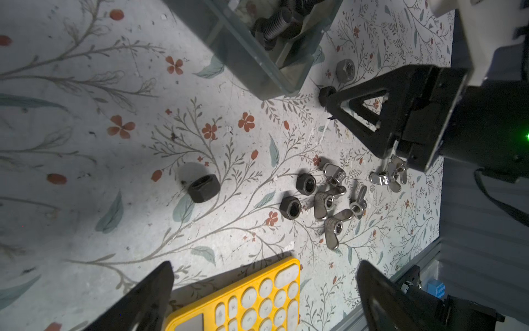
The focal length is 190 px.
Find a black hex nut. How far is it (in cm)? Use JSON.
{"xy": [291, 205], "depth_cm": 20.1}
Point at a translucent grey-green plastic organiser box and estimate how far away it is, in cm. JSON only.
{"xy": [212, 21], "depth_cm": 11.6}
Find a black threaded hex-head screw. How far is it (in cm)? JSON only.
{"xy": [276, 24], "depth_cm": 14.8}
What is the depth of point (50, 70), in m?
0.10
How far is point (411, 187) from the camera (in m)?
0.41
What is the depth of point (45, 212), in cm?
10.4
